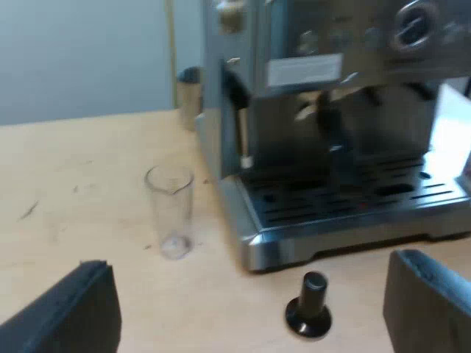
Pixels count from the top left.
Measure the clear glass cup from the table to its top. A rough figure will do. 4 inches
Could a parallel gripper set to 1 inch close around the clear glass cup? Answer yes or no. no
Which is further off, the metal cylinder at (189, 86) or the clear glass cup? the metal cylinder
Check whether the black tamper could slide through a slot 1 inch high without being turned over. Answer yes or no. no
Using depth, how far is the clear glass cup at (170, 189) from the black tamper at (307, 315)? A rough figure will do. 8 inches
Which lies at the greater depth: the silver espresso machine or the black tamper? the silver espresso machine
